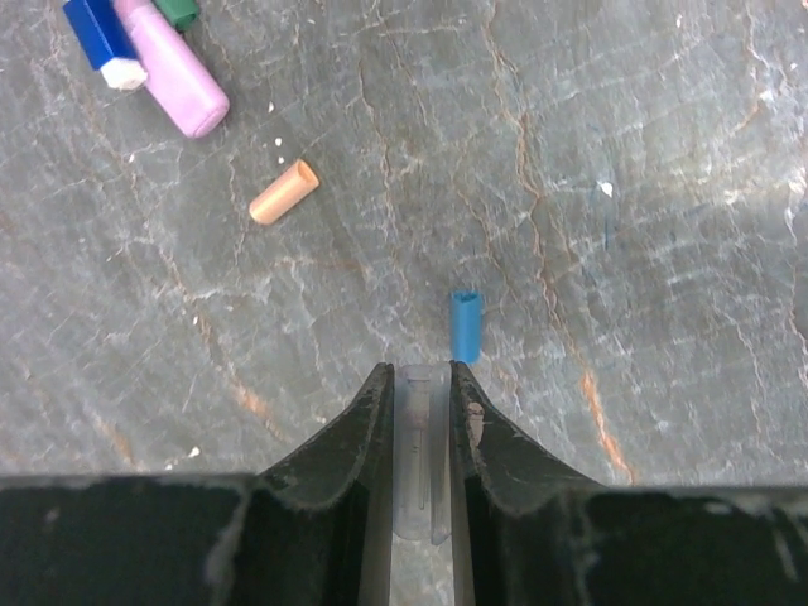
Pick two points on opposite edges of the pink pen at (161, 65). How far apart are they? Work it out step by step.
Physical span ≈ 1.9 cm
Edges: (148, 76), (187, 46)
Span in the image = sqrt((187 - 148)^2 + (76 - 46)^2) = 49 px
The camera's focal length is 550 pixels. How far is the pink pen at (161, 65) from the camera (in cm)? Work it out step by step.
Depth = focal length * physical span / span in the image = 550 * 1.9 / 49 = 21.3 cm
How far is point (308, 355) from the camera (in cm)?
26.3
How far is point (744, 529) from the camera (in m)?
0.033
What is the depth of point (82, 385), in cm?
30.3
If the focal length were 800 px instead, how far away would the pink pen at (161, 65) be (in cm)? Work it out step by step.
Depth = focal length * physical span / span in the image = 800 * 1.9 / 49 = 31.0 cm
